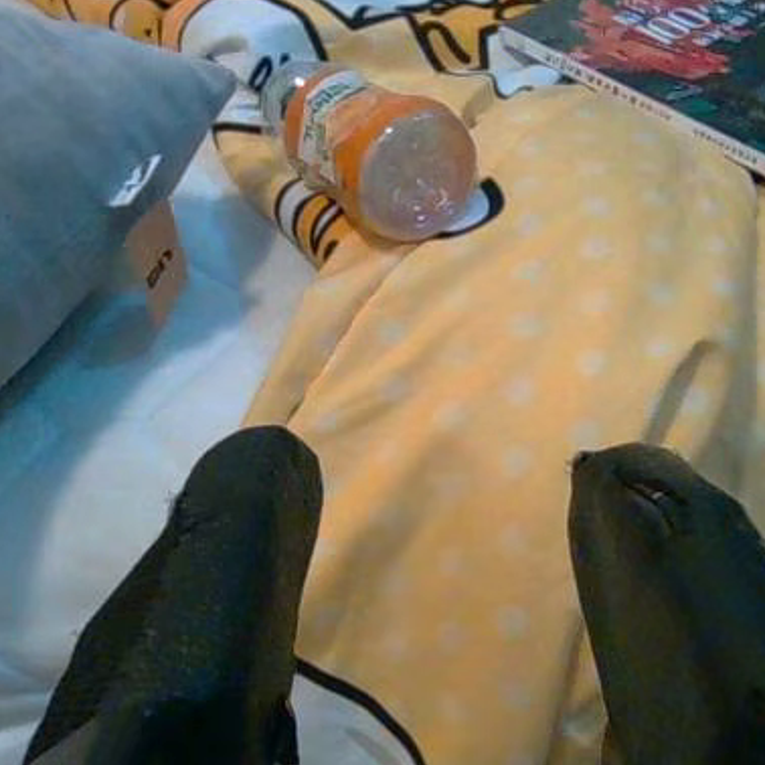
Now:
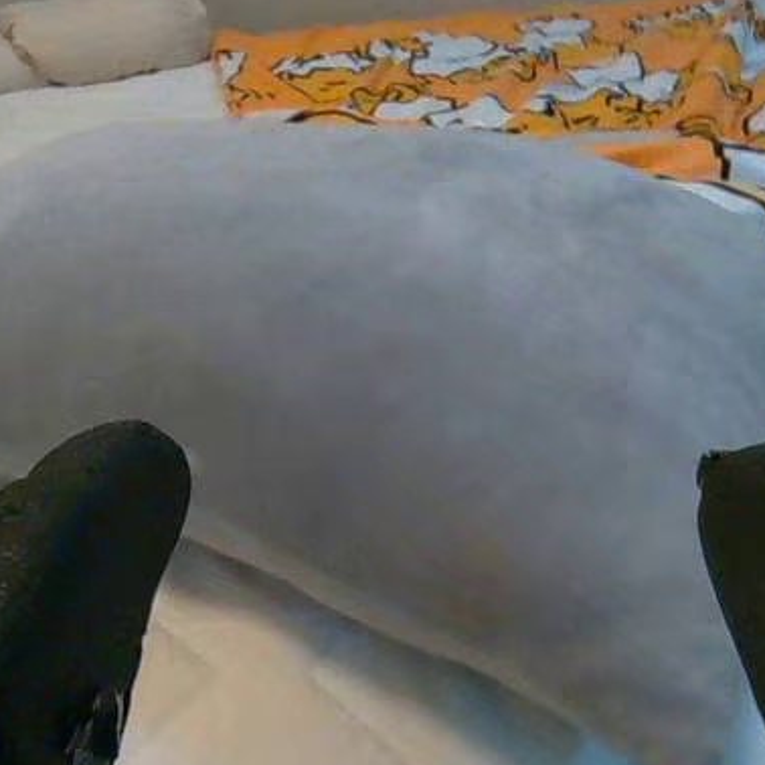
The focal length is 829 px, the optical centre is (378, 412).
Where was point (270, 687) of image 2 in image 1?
out of view
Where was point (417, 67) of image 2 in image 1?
out of view
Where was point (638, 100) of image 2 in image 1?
out of view
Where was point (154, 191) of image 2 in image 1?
out of view
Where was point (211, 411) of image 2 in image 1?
out of view
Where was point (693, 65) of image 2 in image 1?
out of view
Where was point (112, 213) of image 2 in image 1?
out of view
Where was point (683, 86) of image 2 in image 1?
out of view
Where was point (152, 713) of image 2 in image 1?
out of view
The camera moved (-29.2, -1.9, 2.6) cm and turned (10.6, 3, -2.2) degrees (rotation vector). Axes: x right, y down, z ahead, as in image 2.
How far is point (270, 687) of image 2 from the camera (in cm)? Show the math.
Same point in image 1: out of view, so can't triangulate
Estimated depth ≈ 32.0 cm
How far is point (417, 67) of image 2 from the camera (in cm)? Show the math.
Same point in image 1: out of view, so can't triangulate
Estimated depth ≈ 101.4 cm
